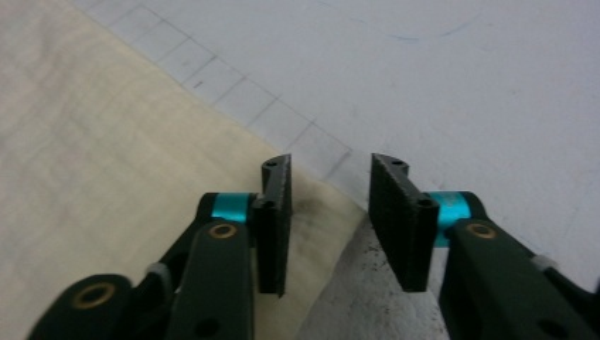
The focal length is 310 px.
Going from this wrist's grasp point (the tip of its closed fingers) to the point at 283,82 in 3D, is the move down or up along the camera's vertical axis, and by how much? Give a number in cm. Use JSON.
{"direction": "up", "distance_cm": 4.5}

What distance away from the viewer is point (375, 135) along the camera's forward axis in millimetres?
123

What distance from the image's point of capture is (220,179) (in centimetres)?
11.4

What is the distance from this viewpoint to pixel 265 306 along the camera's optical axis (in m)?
0.098

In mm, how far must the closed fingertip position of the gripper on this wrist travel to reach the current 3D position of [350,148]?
21

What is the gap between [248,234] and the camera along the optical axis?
0.069m

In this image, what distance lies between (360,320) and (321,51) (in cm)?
11.2

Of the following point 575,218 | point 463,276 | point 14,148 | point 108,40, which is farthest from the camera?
point 108,40

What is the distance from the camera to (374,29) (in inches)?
5.79

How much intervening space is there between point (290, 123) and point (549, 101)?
0.108 m

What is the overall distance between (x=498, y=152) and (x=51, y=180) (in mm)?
175

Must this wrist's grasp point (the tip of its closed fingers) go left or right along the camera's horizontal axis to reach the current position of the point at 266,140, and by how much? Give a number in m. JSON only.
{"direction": "left", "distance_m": 0.022}

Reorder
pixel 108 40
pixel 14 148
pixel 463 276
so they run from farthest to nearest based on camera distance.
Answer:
pixel 108 40
pixel 14 148
pixel 463 276

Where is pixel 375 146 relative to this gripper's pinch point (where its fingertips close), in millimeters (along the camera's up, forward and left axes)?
(16, 9, -21)

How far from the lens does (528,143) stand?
4.70 inches

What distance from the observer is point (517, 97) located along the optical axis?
0.128m

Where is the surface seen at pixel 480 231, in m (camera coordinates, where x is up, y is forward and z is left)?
(-0.014, 0.068, -0.040)

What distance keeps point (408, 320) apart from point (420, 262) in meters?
0.035

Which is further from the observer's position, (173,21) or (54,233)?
(173,21)

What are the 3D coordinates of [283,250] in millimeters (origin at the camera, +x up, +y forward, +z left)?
(-20, 76, 4)

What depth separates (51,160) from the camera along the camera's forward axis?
0.407 ft

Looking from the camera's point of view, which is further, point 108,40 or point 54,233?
point 108,40

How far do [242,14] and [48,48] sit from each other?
97mm

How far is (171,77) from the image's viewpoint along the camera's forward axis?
14.0 cm

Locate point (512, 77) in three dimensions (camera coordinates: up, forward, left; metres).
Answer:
(0.040, 0.133, -0.093)
